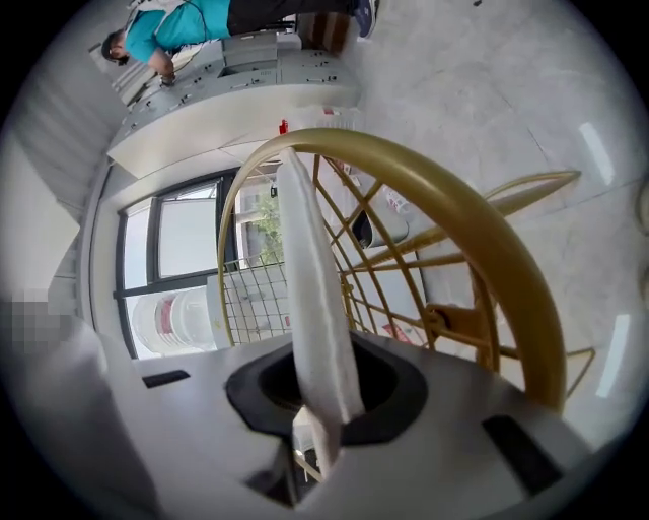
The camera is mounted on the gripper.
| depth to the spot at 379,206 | 68.5 centimeters. |
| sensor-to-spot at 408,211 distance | 59.5 centimeters. |
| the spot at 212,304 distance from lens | 42.8 centimeters. |
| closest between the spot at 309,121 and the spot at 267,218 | The spot at 309,121. |
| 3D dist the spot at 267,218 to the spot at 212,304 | 100.1 centimeters. |
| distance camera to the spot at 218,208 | 105.9 centimeters. |
